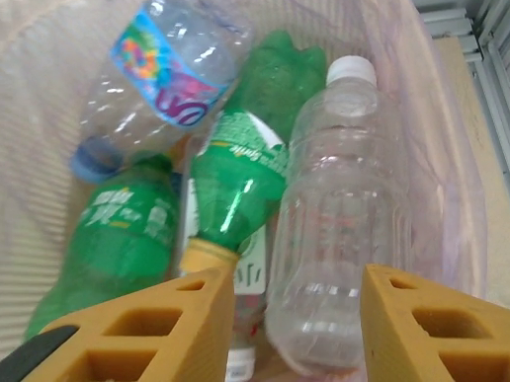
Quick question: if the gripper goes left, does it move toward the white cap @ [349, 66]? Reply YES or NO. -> NO.
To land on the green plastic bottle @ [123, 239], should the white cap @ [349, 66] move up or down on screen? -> Down.
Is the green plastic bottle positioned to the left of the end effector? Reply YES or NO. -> YES.
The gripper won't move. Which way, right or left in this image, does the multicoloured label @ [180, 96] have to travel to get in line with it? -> Right.
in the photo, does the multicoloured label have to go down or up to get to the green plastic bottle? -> Down.
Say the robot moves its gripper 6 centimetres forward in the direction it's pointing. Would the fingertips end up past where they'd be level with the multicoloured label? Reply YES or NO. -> NO.
